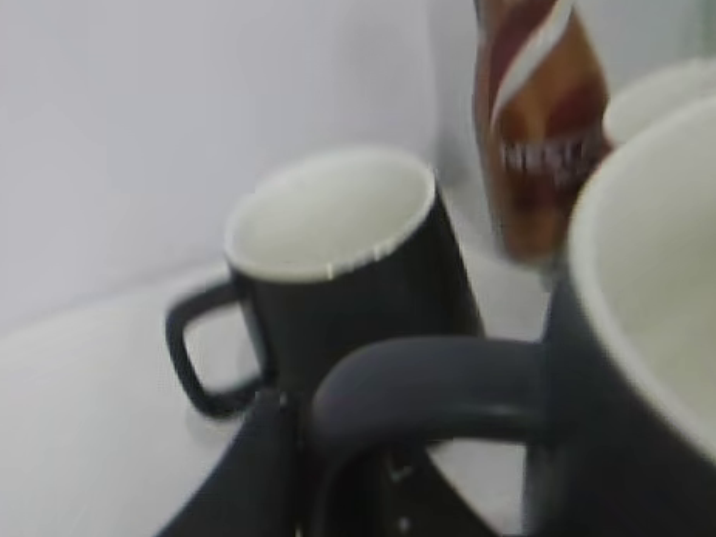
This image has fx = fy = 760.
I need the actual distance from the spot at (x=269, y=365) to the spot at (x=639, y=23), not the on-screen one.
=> Best guess: 11.4 in.
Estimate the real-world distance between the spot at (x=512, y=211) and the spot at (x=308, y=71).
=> About 5.2 in apart.
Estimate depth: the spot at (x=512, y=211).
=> Roughly 13.6 in.
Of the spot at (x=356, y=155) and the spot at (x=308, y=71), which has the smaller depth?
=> The spot at (x=356, y=155) is closer to the camera.
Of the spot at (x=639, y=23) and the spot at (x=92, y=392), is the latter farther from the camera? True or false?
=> false
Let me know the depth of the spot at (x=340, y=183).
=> Its depth is about 12.1 in.
